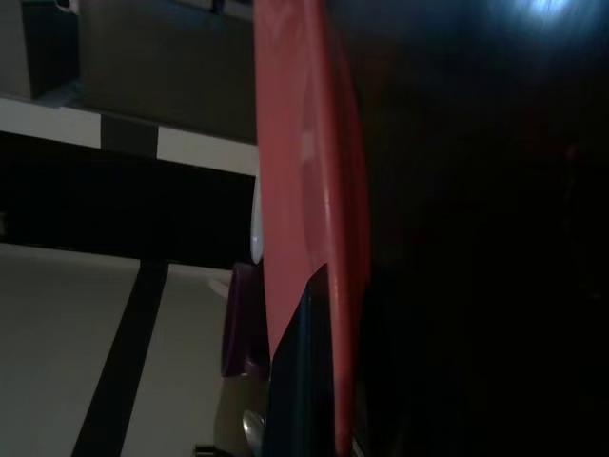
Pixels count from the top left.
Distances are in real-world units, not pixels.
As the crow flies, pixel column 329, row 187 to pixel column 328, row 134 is 1.0 centimetres.
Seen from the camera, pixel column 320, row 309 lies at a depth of 7.5 centimetres.
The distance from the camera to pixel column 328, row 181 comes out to 7.4 centimetres.
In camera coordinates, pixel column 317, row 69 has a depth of 7.7 centimetres.
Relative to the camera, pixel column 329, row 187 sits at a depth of 7.3 centimetres.
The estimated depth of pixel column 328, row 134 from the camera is 7.5 centimetres.
